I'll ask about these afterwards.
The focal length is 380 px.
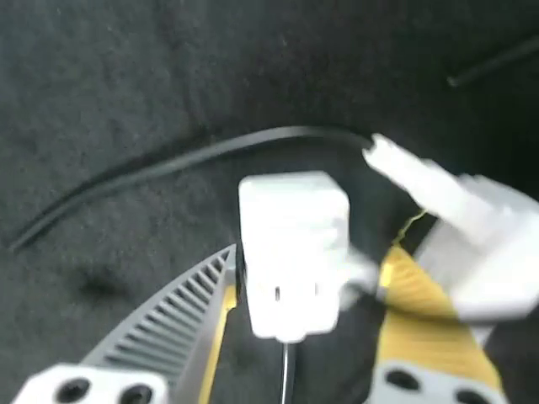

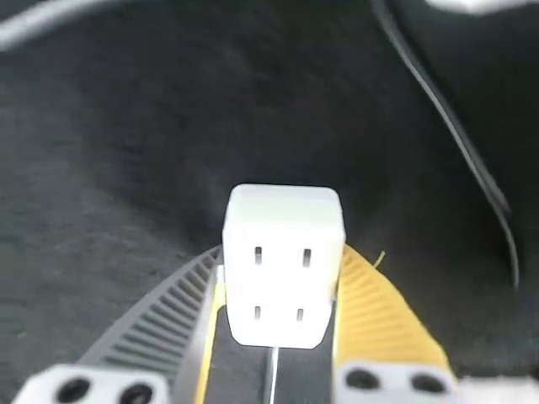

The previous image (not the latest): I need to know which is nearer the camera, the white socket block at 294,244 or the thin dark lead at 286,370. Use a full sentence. Out of the white socket block at 294,244 and the thin dark lead at 286,370, closest to the camera is the white socket block.
